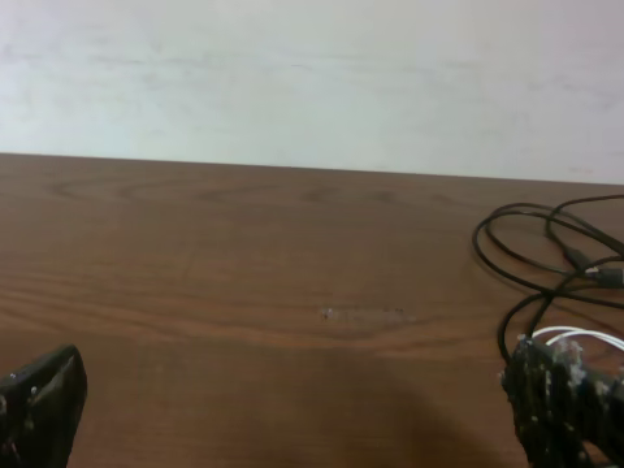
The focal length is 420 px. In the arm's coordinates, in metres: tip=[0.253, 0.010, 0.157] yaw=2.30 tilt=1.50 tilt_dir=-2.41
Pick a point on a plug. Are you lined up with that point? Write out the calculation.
Plug: pixel (614, 274)
Going straight down, the gripper lands: below the image
Error right in the image ≈ 0.320 m
Error up in the image ≈ 0.275 m
Image right, in the arm's axes = (cos(yaw), sin(yaw)) = (cos(2.30), sin(2.30)) = (-0.666, 0.746)
Image up, in the arm's axes = (-sin(yaw), cos(yaw)) = (-0.746, -0.666)
Move = error right · image right + error up · image up = 0.320 · (-0.666, 0.746) + 0.275 · (-0.746, -0.666) = (-0.418, 0.056) m
Goal = tip + move = (0.253, 0.010) + (-0.418, 0.056) = (-0.165, 0.066) m
Distance to move = √((-0.418)² + 0.056²) = 0.422 m
Lined up (within 0.02 m)? 0.422 ≥ 0.02, so no
